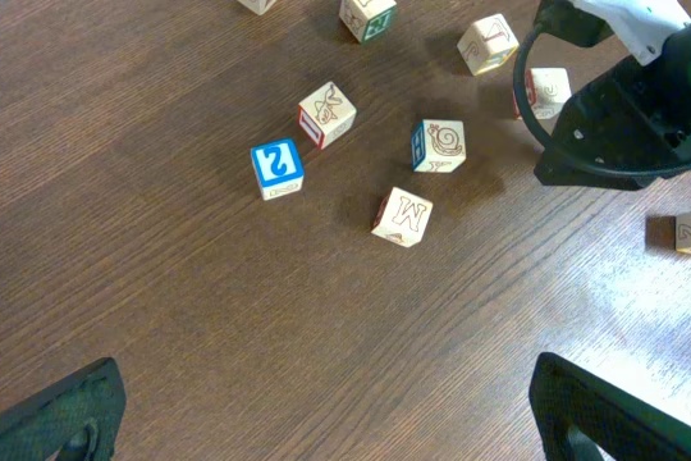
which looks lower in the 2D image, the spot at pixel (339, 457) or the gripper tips The spot at pixel (339, 457).
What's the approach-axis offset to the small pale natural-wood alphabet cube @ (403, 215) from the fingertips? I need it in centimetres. Approximately 18.9 cm.
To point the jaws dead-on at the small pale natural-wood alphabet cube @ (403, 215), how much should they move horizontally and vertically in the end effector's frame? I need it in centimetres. Right by 5.1 cm and down by 4.3 cm.
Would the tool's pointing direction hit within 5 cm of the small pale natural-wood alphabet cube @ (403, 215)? No.
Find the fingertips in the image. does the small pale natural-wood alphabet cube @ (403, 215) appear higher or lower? Higher.
